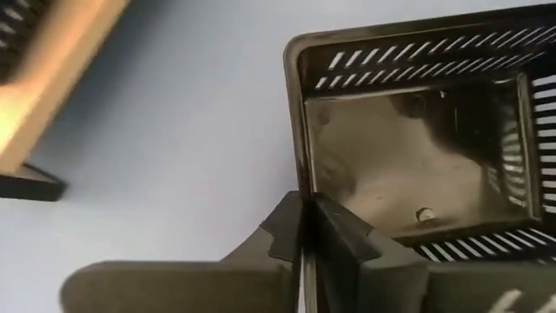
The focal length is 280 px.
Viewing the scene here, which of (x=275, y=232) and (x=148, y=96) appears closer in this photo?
(x=275, y=232)

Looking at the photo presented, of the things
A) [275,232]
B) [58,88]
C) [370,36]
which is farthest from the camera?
[58,88]

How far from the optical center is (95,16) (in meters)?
0.147

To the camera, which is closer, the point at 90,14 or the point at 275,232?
the point at 275,232

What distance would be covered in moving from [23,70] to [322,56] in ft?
0.472

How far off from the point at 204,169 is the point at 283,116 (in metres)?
0.058

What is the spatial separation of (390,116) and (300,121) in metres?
0.085

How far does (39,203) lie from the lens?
0.165 meters

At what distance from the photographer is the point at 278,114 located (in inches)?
7.00

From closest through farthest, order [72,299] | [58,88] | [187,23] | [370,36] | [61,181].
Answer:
[72,299] < [370,36] < [58,88] < [61,181] < [187,23]

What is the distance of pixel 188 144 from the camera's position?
0.569ft

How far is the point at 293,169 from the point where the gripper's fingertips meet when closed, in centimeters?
6.1

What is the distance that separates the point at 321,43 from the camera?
0.324 feet

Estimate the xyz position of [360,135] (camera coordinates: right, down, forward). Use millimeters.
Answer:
(45, -13, 157)

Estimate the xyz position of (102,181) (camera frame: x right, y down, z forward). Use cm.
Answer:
(-10.7, 1.3, 16.8)

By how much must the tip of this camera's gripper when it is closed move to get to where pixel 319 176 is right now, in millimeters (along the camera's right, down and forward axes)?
(11, -9, 44)

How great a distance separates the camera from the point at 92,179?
16.8 cm

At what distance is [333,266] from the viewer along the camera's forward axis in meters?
0.077

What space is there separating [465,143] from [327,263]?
5.06 inches

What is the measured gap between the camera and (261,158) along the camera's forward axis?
6.72 inches

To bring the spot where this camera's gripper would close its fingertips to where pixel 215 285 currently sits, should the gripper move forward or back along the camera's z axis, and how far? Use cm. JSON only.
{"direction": "back", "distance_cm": 7.5}

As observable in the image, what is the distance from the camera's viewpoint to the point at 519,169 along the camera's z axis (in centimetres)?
16.3

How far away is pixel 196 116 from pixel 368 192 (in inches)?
4.47

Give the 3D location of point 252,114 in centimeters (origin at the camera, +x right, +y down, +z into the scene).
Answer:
(-1.8, -2.8, 17.8)

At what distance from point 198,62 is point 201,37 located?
0.019 meters

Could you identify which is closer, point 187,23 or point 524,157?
point 524,157

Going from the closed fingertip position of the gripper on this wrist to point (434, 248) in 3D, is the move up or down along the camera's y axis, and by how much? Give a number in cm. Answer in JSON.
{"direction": "down", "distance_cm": 3.0}
